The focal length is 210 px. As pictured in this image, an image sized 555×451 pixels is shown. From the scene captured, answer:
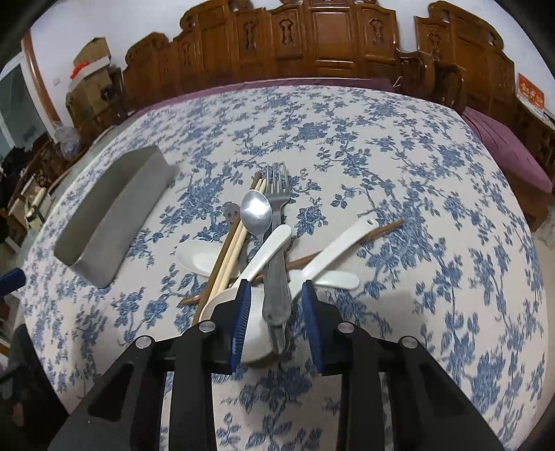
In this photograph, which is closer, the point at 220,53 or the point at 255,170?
the point at 255,170

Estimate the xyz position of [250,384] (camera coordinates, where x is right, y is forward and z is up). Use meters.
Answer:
(-0.019, 0.124, -0.107)

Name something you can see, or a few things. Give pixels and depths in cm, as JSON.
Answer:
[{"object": "steel fork", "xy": [277, 283], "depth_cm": 14.8}]

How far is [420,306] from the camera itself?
0.441ft

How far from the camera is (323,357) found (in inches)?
2.56

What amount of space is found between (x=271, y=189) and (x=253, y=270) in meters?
0.10

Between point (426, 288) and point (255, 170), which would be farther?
point (255, 170)

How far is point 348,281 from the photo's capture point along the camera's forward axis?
0.16m

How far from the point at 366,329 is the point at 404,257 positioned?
72 mm

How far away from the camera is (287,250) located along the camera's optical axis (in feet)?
0.61

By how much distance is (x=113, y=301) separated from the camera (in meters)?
0.18

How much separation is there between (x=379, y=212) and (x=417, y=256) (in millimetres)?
59

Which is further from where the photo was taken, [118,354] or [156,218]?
[156,218]

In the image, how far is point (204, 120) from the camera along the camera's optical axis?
16.27 inches

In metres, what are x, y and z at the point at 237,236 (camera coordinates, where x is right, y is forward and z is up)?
(-0.034, 0.187, -0.002)

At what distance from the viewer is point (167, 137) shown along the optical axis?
1.322 ft

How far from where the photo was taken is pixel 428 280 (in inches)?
5.70

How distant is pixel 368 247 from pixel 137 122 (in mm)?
861
